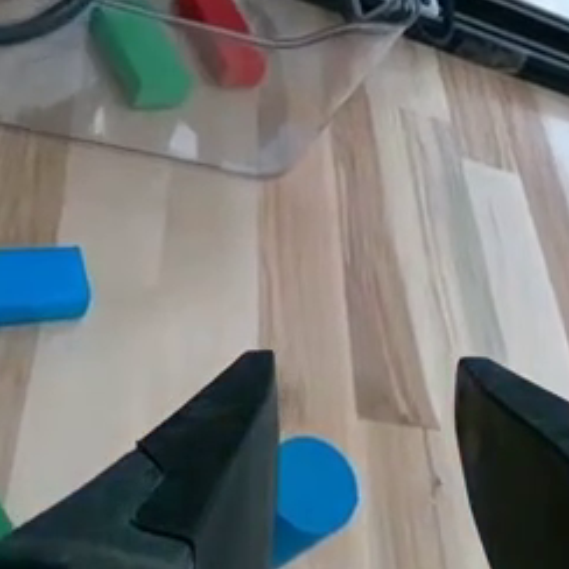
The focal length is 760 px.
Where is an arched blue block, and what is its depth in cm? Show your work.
Location: (315, 472)
Edge pixels: (314, 544), (320, 439)
Size in the image = sqrt((320 - 314)^2 + (544 - 439)^2) = 105 px
Physical size: about 3.0 cm
Depth = focal length * physical size / size in the image = 760 * 3.0 / 105 = 21.7 cm
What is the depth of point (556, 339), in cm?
39.6
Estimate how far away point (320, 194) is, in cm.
38.6
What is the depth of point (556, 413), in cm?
8.3
